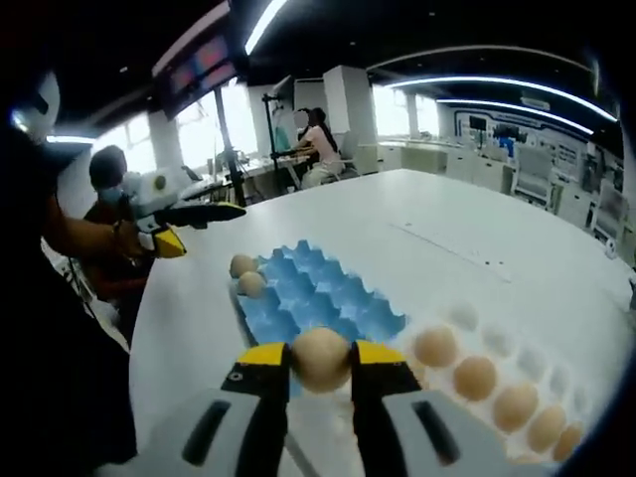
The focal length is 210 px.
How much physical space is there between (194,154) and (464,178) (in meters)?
4.60

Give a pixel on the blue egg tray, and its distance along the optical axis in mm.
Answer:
(334,303), 227 mm

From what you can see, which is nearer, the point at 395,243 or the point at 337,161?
the point at 395,243

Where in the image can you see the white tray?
(498, 342)

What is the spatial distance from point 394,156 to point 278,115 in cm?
193.9

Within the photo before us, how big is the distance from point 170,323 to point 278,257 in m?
0.21

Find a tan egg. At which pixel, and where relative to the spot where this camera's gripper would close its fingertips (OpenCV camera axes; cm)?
(320, 358), offset (-1.2, 0.3, -3.1)

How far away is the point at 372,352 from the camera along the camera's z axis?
0.09 metres

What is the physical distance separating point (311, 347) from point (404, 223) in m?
0.41

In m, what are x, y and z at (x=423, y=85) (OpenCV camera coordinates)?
(3.004, -4.671, 4.205)

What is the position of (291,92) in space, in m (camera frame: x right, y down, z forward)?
(-0.239, -1.241, 1.353)

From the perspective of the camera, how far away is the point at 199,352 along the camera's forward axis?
20.4cm

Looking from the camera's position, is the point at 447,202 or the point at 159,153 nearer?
the point at 447,202

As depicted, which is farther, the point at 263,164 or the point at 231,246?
the point at 263,164

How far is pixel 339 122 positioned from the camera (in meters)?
3.81

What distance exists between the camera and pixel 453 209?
0.49 m

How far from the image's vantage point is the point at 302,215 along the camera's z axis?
56.0 centimetres

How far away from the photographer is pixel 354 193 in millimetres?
684

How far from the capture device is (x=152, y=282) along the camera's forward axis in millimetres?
347

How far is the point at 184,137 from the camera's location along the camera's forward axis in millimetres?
3132
